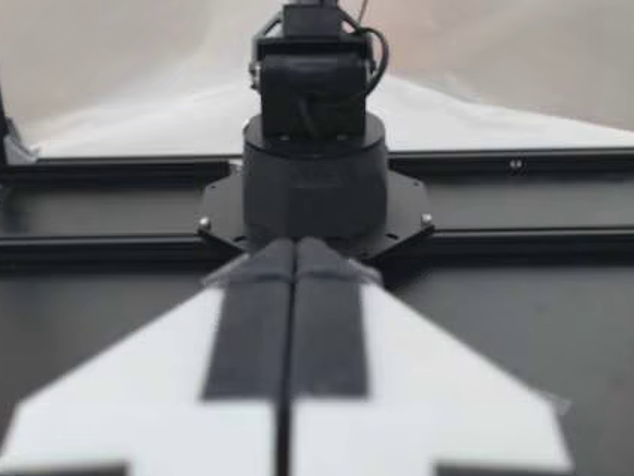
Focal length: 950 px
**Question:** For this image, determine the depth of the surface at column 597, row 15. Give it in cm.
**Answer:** roughly 104 centimetres

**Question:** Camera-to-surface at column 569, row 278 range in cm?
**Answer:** roughly 78 centimetres

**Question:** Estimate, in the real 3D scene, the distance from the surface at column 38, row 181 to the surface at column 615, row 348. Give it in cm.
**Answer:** roughly 60 centimetres

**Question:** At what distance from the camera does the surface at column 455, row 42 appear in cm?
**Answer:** roughly 113 centimetres

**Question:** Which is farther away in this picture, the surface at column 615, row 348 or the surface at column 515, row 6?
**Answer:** the surface at column 515, row 6

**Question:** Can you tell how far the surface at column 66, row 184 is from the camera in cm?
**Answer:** roughly 98 centimetres

